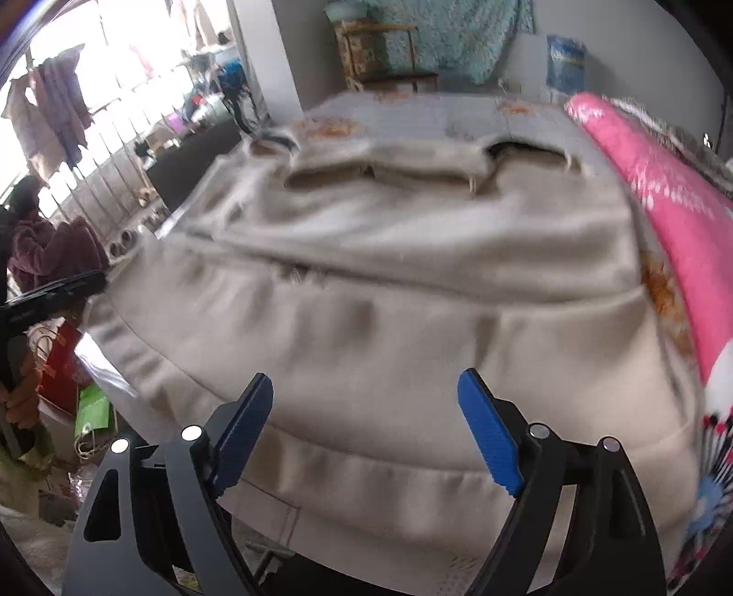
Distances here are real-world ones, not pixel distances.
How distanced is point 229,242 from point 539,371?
0.25 metres

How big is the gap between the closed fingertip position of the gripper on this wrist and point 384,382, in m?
0.01

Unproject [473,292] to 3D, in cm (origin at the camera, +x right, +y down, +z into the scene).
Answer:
(6.4, -0.7, 15.5)

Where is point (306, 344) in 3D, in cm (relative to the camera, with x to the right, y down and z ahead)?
(-3.2, 2.3, 15.5)

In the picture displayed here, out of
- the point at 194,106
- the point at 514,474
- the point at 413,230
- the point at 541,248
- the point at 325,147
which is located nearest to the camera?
the point at 514,474

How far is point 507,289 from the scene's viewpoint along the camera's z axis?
0.481 ft

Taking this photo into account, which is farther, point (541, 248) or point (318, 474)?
point (541, 248)

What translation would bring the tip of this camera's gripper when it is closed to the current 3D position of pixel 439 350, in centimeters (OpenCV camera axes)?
(3.9, -1.2, 1.4)

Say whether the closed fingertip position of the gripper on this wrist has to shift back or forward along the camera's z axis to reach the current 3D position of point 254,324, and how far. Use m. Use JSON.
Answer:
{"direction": "forward", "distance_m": 0.039}

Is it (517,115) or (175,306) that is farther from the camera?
(517,115)

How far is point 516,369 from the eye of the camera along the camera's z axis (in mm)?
128

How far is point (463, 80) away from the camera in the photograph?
1.34m

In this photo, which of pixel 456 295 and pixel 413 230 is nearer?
pixel 456 295

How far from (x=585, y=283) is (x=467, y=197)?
0.12 metres

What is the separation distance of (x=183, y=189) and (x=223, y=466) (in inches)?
64.82

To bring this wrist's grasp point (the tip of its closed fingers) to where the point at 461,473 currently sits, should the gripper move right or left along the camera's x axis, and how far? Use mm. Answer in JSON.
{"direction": "right", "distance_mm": 42}

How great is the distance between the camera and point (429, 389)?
0.13m

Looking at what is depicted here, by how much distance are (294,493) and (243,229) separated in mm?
208

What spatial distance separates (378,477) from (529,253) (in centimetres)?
15.1

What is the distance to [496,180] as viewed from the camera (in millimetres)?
210

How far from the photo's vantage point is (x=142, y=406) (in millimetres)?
157

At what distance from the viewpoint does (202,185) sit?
0.31 meters

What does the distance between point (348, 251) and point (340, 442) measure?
117 mm

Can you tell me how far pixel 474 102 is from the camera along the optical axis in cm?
45.7

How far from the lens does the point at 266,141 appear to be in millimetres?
329

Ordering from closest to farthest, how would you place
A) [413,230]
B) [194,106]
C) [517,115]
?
1. [413,230]
2. [517,115]
3. [194,106]

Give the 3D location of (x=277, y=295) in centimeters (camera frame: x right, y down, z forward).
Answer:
(-5.6, -0.5, 17.8)
